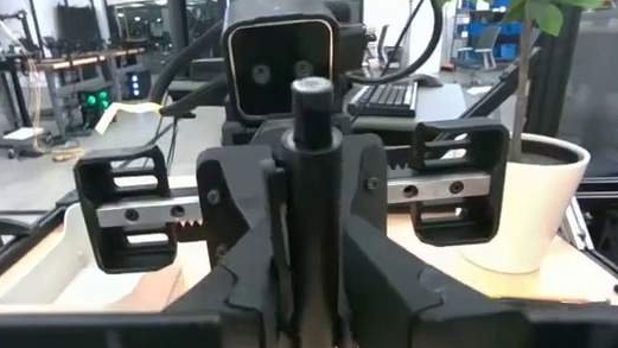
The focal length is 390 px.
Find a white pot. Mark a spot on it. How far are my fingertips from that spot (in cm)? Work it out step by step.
Where the fingertips would meet: at (312, 235), depth ≈ 11.0 cm
White pot: at (541, 184), depth ≈ 39.0 cm
Forward = object depth − fingertip depth = 39.0 − 11.0 = 28.0 cm
Right of the fingertips ≈ 26.1 cm
Down from the fingertips ≈ -0.3 cm
Distance = √(forward² + right² + down²) = √(28.0² + 26.1² + (-0.3)²) = 38.3 cm
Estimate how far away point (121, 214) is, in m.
0.171
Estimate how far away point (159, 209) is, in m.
0.173
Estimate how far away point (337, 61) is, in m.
0.172
